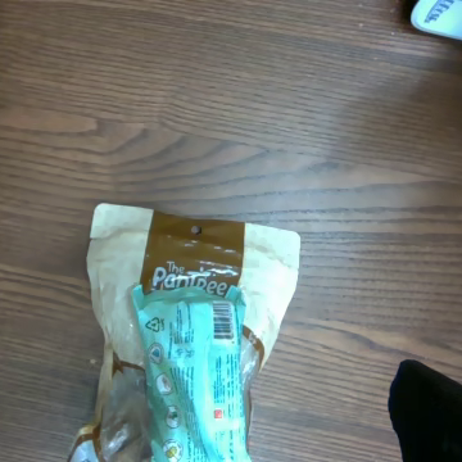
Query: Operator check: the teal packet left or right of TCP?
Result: right
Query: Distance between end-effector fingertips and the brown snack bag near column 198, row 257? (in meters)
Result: 0.198
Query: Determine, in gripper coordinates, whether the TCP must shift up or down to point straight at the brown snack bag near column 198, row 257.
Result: down
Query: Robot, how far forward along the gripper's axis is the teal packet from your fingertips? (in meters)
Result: 0.128
